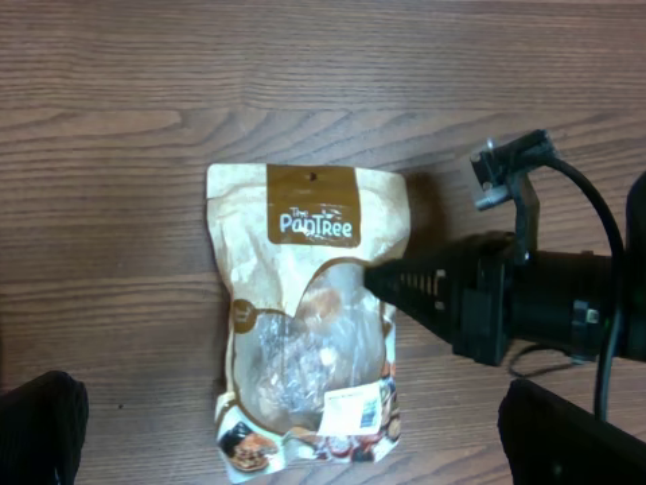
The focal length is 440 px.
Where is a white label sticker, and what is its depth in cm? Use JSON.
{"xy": [351, 404], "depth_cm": 31.3}
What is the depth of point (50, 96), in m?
0.31
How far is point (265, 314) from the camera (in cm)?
30.7
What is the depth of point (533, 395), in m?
0.09
